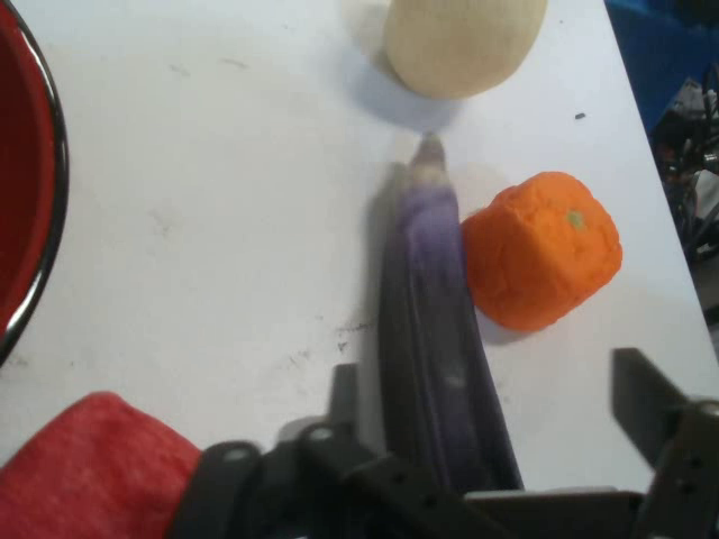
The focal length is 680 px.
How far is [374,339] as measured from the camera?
0.906 ft

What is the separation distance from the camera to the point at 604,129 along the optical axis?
0.38 metres

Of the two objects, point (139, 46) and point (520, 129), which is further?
point (520, 129)

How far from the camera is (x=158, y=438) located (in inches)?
6.93

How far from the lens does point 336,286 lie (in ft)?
0.92

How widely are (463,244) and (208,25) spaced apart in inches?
5.89

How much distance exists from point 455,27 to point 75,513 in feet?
0.75

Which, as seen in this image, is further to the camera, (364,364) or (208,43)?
(208,43)

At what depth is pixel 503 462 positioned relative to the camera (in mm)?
264

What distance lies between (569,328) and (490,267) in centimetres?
6.1

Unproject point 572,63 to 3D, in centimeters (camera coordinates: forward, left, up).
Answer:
(39.6, -12.2, 11.9)

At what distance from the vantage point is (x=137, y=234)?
0.837ft

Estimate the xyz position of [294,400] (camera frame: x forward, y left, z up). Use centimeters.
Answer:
(25.4, 2.4, -4.9)

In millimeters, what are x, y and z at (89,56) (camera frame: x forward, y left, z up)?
(276, 109, 86)

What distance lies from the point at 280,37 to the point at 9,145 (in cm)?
13.7

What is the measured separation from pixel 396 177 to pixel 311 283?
0.07 m

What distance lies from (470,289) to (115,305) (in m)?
0.15

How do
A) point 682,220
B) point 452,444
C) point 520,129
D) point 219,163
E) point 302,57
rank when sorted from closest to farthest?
point 452,444
point 219,163
point 302,57
point 520,129
point 682,220

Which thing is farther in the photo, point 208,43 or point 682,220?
point 682,220

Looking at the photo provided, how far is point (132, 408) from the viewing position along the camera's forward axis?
0.18 meters

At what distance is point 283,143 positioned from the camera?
0.30 m

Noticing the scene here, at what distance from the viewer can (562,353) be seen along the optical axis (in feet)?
1.02

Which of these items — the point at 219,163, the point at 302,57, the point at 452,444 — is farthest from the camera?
the point at 302,57
